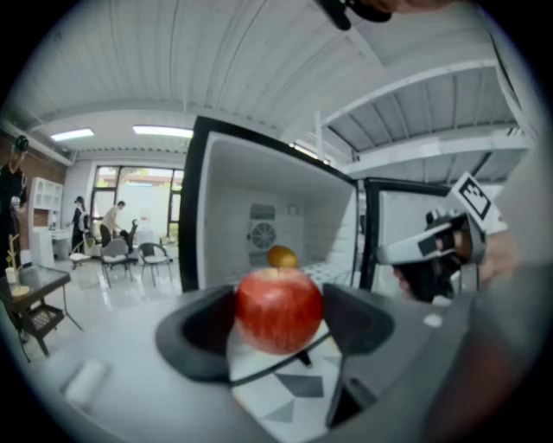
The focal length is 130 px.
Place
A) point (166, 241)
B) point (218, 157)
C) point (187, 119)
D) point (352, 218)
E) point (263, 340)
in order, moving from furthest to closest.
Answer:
point (166, 241), point (187, 119), point (352, 218), point (218, 157), point (263, 340)

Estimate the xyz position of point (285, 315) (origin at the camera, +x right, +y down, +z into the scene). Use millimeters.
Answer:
(5, 60, 73)

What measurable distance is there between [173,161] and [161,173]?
0.460 m

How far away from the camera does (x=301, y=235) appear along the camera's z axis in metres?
0.493

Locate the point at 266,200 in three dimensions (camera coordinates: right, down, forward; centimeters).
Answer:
(-3.7, -6.9, 41.7)

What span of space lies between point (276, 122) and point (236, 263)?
2.507m

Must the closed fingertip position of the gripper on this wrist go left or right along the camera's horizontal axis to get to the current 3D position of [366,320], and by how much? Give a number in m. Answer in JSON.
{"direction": "right", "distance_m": 0.032}

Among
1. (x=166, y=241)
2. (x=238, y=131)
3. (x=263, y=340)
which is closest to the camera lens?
(x=263, y=340)

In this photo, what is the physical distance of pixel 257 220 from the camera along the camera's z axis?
399mm

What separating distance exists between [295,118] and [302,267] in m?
2.389

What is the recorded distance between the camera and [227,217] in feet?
1.143

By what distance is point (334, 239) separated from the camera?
15.17 inches

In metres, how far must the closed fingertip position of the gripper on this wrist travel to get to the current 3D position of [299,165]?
0.197

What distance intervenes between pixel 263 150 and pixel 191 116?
2.381m

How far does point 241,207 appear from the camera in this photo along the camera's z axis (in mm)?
371

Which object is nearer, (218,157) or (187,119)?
(218,157)

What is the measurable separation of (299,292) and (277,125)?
106.89 inches

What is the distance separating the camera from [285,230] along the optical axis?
456mm

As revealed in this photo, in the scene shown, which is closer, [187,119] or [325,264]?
[325,264]

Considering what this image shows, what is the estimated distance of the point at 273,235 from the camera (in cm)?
42.2

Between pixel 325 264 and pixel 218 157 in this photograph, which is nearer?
pixel 218 157

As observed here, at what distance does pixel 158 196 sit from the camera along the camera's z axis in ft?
8.801

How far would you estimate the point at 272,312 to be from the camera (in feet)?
0.242

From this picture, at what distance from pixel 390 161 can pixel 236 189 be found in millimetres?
665

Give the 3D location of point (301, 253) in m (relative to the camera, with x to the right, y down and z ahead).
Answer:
(0.093, 0.126, 0.493)

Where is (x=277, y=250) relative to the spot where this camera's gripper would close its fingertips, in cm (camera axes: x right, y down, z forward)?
(-0.8, 1.7, 20.4)

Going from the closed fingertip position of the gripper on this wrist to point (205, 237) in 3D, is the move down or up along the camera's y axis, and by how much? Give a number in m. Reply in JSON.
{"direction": "up", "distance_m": 0.034}
